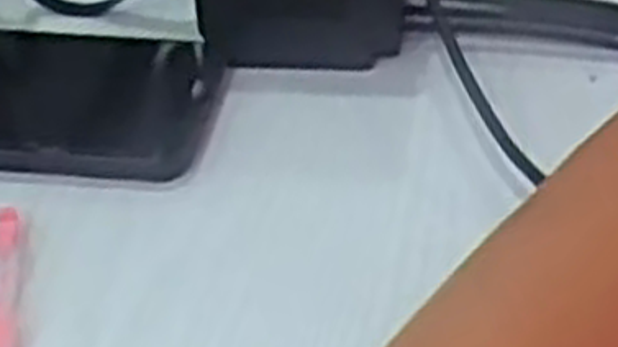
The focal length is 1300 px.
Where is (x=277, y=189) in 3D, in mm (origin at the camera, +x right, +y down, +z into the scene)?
(-11, 6, 473)

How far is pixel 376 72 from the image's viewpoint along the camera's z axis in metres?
0.511

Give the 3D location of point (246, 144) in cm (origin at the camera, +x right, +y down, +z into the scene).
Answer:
(-2.3, -1.1, 48.9)

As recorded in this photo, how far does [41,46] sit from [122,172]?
10.0 centimetres

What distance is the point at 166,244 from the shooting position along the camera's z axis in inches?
17.69

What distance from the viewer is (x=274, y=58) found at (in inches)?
20.01

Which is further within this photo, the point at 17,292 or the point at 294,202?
the point at 294,202

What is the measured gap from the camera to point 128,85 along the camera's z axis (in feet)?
1.789

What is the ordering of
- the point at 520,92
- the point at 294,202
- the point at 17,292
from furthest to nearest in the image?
the point at 520,92, the point at 294,202, the point at 17,292

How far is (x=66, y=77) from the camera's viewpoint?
0.548 meters

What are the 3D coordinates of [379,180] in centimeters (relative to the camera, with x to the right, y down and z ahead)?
(2.6, 0.3, 47.4)

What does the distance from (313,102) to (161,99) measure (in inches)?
3.04

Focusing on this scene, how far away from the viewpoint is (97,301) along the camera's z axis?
0.430m

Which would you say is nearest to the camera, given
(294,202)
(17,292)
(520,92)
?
(17,292)

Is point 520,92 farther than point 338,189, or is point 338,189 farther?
point 520,92

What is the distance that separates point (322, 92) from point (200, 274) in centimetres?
9.7

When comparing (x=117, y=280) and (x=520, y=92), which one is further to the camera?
(x=520, y=92)

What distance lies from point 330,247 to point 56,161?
10.3cm

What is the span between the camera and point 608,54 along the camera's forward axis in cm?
50.9

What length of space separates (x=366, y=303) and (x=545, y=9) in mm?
163

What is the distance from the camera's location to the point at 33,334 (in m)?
0.415

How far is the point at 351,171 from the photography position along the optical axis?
0.477 meters

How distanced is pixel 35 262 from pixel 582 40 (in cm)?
23.0
